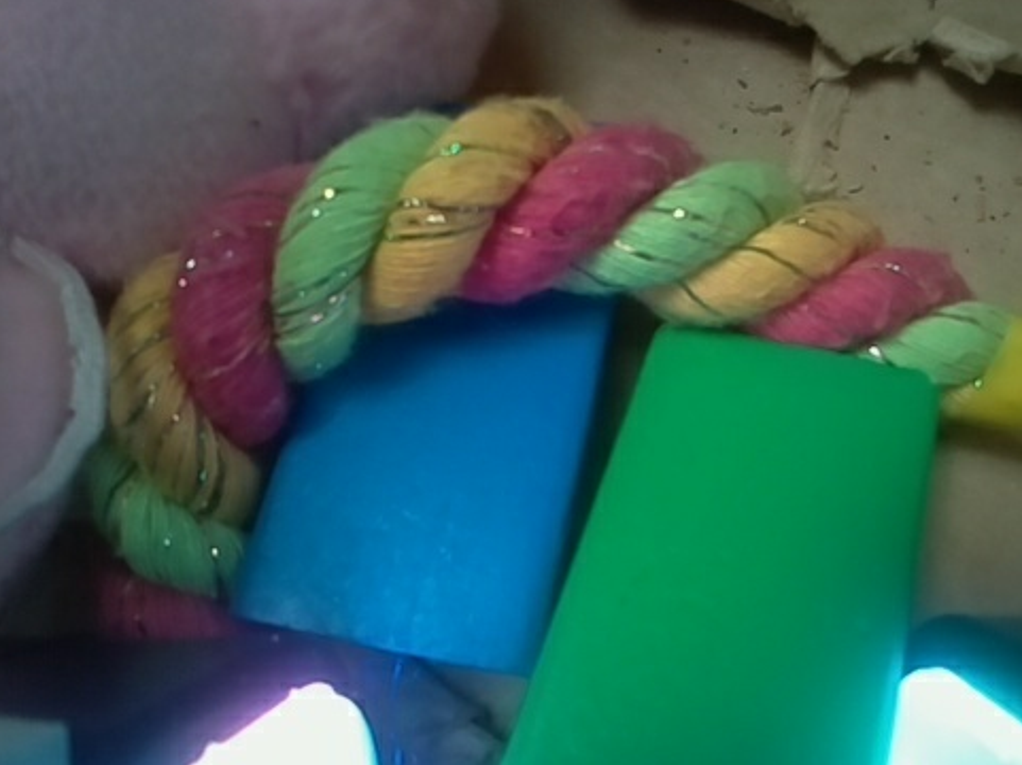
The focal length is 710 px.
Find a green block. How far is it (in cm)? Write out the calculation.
Location: (729, 642)
Endpoints: (550, 627), (894, 696)
Apparent size = √((894 − 550)² + (696 − 627)²) = 351 px
Real size ≈ 3.4 cm
Depth = focal length × real size ÷ apparent size = 710 × 3.4 ÷ 351 = 6.9 cm
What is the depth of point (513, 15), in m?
0.122
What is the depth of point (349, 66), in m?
0.077
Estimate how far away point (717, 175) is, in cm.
7.6
